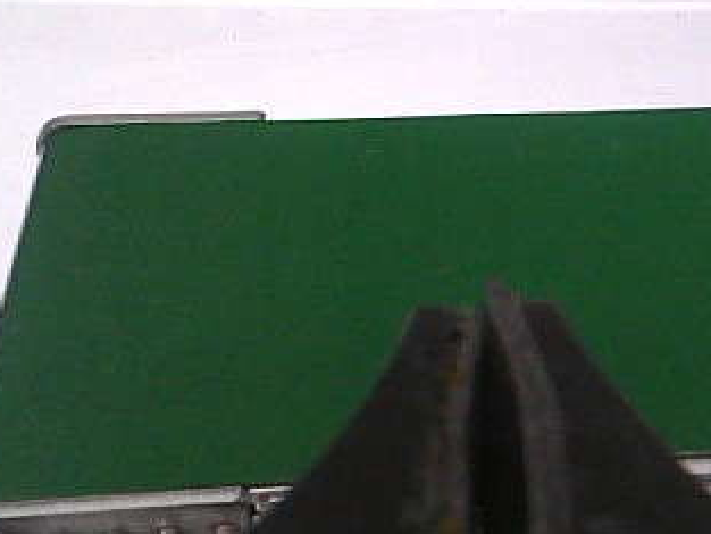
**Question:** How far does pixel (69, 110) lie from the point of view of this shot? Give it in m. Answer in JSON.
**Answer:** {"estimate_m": 0.531}

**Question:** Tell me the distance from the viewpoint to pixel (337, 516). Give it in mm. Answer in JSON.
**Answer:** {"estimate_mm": 78}

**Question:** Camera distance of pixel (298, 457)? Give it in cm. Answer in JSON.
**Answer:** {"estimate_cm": 32.4}

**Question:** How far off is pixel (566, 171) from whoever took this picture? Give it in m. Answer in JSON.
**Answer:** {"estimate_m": 0.400}

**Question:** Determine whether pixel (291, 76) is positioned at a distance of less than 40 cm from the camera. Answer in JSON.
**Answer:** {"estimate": false}

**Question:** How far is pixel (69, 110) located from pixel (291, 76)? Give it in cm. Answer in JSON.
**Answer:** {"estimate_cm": 10.3}

